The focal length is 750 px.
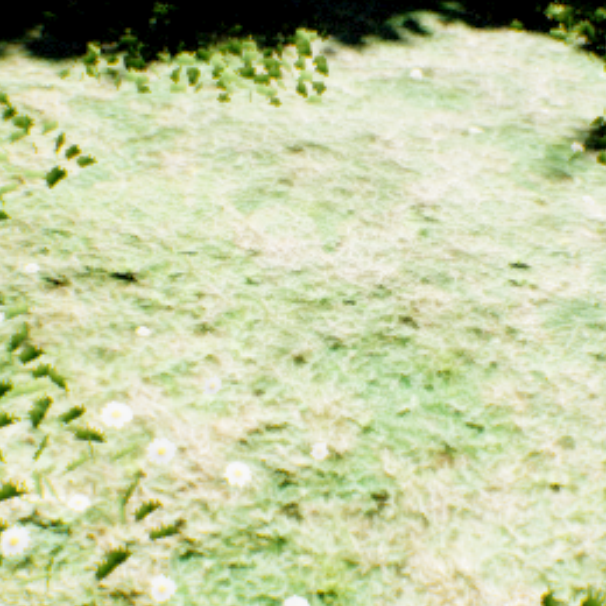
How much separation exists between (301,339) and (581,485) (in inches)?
41.6

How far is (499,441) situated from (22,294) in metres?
1.74

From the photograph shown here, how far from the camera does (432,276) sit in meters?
3.01

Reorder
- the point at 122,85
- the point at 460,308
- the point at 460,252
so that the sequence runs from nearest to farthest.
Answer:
the point at 460,308, the point at 460,252, the point at 122,85

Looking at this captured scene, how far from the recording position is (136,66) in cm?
406

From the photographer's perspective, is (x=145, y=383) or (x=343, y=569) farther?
(x=145, y=383)

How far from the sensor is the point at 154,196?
3240 millimetres

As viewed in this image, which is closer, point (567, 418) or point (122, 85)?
point (567, 418)

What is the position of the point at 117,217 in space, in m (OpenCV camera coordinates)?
(-0.75, -0.36, 3.11)

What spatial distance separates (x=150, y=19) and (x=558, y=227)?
9.30 ft

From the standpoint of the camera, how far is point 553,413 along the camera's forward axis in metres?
2.55

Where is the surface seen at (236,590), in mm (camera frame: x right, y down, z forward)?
(-168, 763, 2064)

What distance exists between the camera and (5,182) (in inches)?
127

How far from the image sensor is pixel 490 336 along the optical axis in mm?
2778

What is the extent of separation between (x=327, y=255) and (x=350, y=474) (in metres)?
1.02

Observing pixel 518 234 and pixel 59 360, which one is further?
pixel 518 234

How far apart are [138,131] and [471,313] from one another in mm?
1846

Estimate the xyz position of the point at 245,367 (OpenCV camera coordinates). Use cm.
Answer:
(-18, 21, 258)

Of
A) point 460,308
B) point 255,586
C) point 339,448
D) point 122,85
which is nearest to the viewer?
point 255,586

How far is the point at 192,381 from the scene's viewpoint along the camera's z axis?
2.51 metres

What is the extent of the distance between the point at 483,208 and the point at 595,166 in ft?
2.82

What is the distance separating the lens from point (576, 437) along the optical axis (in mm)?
2488

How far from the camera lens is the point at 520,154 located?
382cm
